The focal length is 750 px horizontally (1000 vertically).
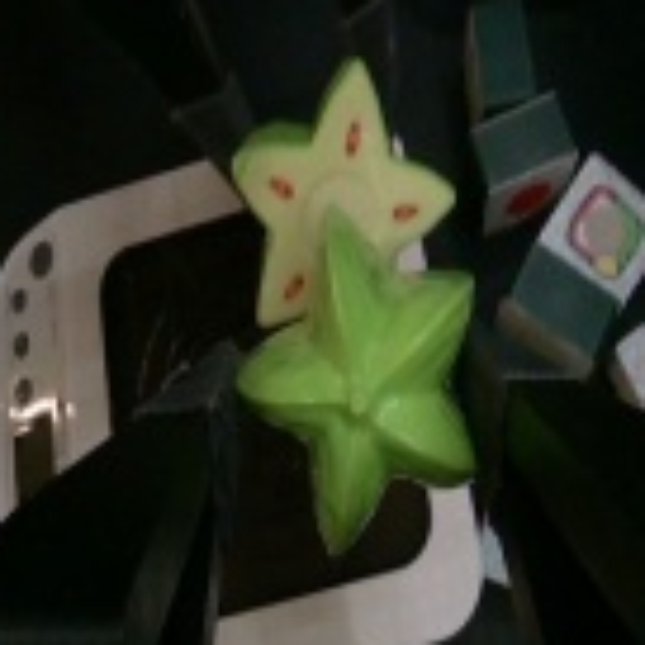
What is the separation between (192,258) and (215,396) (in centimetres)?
19.3

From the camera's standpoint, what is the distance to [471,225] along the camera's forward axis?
0.299 metres

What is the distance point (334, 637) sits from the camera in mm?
264

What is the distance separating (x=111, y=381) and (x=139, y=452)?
0.206 meters

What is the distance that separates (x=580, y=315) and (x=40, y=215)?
0.745 feet

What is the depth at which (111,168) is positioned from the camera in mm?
326

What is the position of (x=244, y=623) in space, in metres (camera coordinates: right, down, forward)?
(-0.028, 0.081, 0.270)

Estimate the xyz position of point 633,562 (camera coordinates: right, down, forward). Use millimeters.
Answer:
(33, 19, 80)

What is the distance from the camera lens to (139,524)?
87 millimetres

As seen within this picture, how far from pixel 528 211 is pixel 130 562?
9.37 inches

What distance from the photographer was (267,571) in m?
0.273

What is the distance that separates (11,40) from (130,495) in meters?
0.311

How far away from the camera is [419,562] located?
10.42 inches

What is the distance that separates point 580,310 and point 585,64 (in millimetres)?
88

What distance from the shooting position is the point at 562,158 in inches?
10.53

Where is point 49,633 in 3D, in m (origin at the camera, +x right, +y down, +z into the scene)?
(-0.027, 0.023, 0.073)

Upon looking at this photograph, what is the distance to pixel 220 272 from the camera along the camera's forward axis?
30.2cm

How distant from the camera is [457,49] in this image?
12.37 inches
